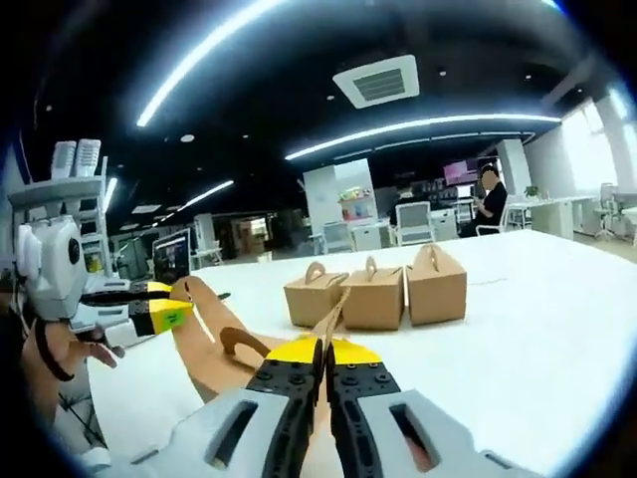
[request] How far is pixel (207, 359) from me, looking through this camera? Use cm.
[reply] About 15.1 centimetres
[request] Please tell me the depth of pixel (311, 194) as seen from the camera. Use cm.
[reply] About 527.6 centimetres
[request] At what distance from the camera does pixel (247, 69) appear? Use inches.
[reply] About 59.0 inches
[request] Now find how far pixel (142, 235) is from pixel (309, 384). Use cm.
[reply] About 644.8 centimetres
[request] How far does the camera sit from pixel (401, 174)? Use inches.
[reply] About 186.9 inches
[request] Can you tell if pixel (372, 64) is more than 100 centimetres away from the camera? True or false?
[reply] True
